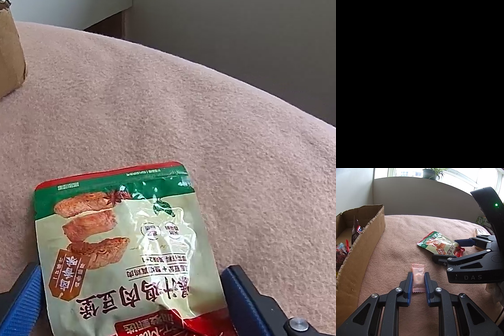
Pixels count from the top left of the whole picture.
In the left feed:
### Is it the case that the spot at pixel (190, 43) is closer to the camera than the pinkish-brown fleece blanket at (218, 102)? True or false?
false

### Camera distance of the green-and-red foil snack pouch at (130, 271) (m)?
It's about 0.099 metres away.

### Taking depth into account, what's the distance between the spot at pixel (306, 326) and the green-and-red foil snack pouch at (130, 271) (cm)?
Close to 6.8 centimetres.

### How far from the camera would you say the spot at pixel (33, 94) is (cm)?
Estimated at 17.3 centimetres.

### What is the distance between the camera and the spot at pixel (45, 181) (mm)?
It's about 128 millimetres away.

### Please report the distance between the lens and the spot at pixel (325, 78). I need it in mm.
Estimated at 504 millimetres.

